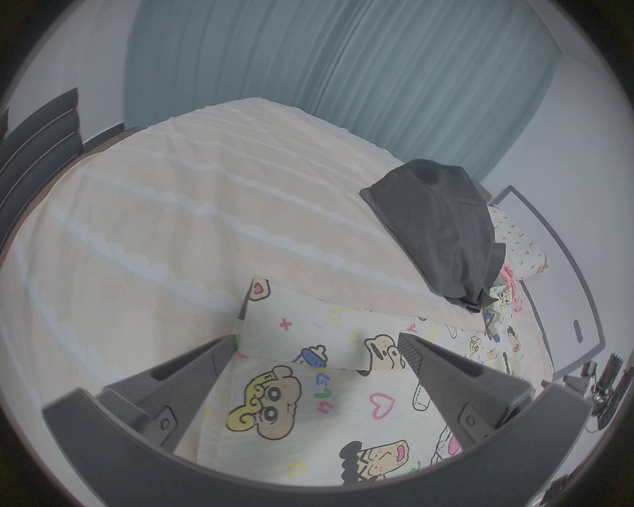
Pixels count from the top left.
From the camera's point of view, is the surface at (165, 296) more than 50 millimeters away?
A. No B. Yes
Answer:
B
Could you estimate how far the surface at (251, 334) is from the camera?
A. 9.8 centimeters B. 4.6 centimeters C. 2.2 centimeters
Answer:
A
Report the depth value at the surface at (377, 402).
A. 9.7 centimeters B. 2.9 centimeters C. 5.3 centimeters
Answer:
A
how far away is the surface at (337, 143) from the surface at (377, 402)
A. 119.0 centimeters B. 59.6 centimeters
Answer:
B
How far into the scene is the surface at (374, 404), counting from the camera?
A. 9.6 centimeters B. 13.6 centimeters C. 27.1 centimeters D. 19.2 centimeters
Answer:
A
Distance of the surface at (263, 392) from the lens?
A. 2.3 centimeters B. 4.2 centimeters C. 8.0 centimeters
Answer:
C
